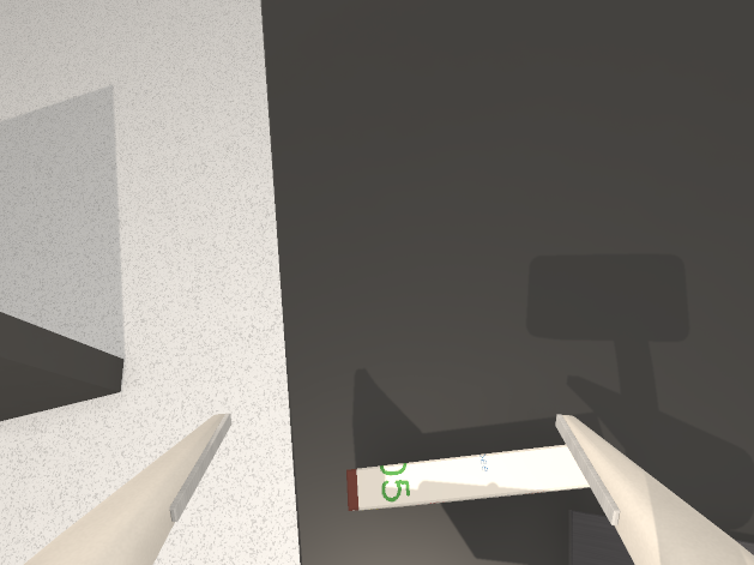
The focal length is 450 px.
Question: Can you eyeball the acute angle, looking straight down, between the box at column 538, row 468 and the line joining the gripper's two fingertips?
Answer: 6 degrees

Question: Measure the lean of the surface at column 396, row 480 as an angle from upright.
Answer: 90 degrees

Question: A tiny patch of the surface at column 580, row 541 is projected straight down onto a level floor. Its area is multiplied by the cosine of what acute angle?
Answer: 0 degrees

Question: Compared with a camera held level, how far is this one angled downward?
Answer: 61 degrees

